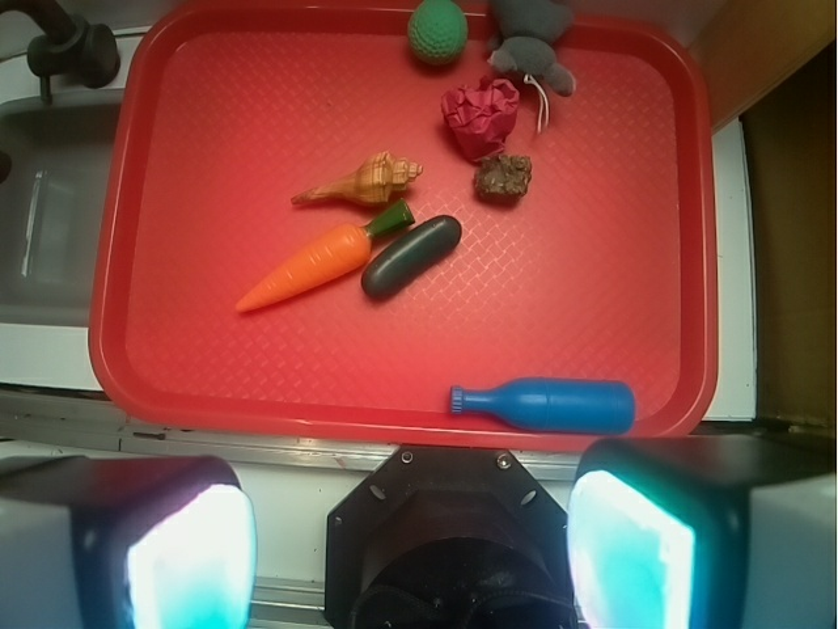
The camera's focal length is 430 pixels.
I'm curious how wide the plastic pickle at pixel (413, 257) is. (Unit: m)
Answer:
approximately 0.027 m
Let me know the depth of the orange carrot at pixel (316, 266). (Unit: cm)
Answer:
approximately 26.6 cm
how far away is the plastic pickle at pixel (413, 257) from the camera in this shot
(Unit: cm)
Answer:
approximately 26.9 cm
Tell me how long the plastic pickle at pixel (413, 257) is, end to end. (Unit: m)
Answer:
approximately 0.073 m
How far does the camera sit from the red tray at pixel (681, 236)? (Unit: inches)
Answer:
approximately 11.3 in
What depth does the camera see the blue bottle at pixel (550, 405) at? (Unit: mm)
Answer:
approximately 255 mm
